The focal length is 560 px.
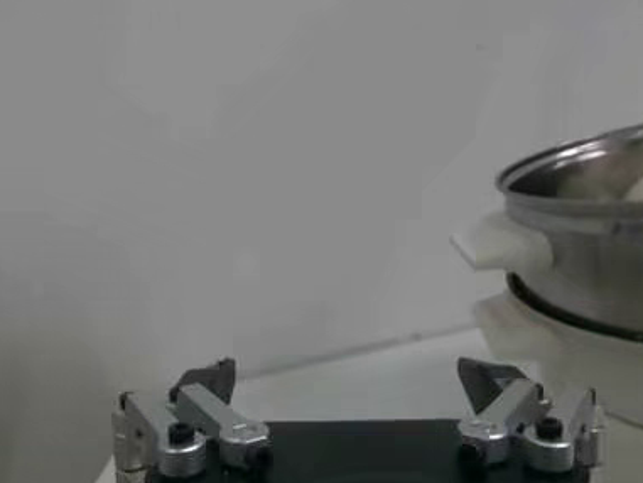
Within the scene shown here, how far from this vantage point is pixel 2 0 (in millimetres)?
611

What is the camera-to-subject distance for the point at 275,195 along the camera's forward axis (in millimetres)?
654

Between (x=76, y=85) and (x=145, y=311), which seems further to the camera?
(x=145, y=311)

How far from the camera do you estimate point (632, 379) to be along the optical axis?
29.2 cm

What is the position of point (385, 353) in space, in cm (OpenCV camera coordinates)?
(7.7, 13.5, 67.0)

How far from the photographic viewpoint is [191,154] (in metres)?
0.645

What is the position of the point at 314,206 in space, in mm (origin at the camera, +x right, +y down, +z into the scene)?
(-8, -41, 656)

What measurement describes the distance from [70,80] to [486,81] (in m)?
0.473

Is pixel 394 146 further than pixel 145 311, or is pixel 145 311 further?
pixel 145 311

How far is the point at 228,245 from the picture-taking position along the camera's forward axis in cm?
66.9

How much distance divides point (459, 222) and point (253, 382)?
12.35 inches

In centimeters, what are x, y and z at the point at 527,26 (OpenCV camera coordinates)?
(22.5, -23.5, 60.4)

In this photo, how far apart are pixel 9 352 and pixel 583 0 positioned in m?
0.802

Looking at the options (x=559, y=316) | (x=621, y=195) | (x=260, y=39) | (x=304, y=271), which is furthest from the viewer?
(x=304, y=271)

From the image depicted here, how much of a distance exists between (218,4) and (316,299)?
35.7 cm

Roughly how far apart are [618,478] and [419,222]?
377mm

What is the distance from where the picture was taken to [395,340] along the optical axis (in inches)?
27.17

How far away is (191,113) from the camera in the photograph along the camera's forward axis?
2.082 feet

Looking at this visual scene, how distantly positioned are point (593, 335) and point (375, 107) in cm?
39.9

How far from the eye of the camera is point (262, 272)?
2.217 feet

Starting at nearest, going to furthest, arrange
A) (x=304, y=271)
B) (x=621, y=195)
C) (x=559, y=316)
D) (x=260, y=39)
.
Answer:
(x=559, y=316) → (x=621, y=195) → (x=260, y=39) → (x=304, y=271)

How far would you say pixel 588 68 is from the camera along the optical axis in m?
0.613

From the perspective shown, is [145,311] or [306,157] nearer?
[306,157]
